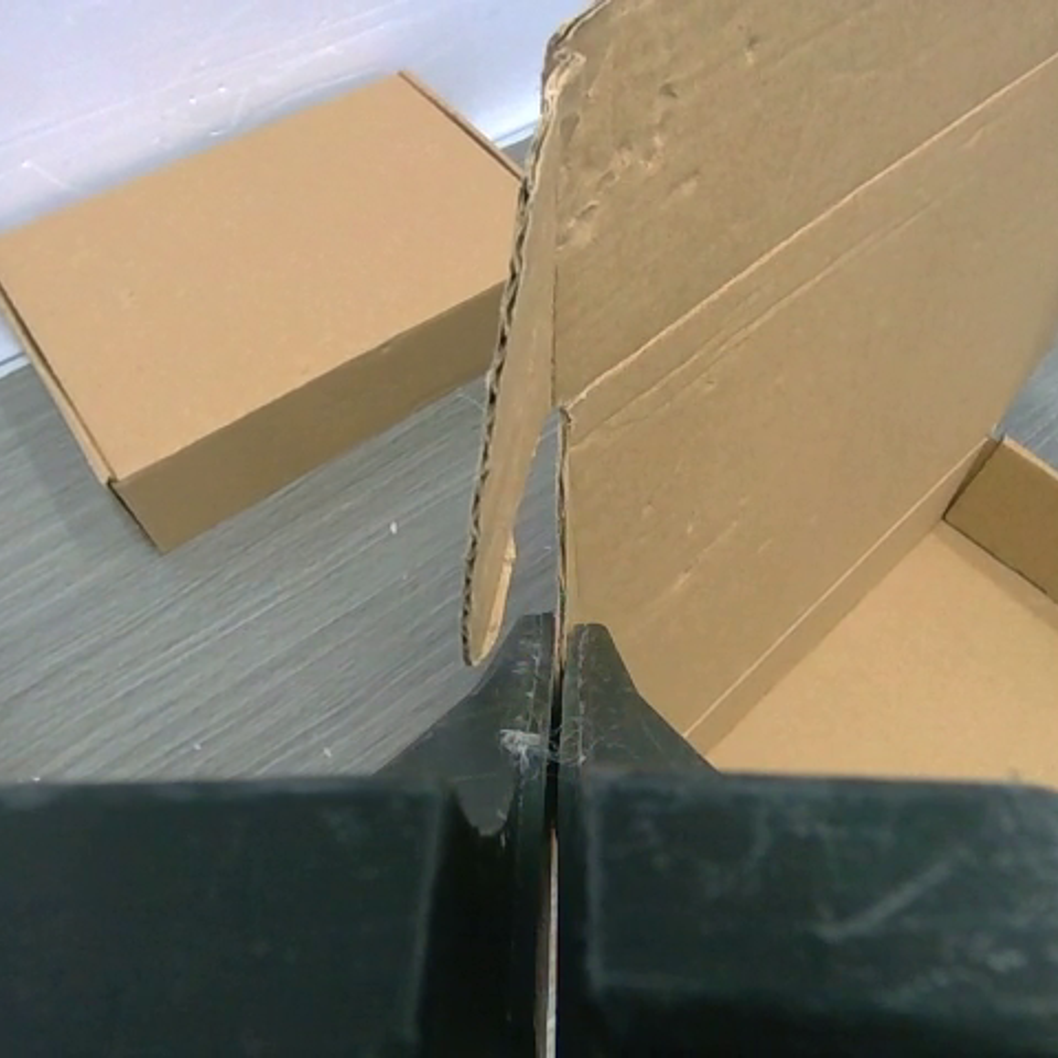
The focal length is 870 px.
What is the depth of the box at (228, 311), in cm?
44.2
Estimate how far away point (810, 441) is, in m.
0.221
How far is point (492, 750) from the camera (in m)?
0.089
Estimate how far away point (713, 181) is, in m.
0.129
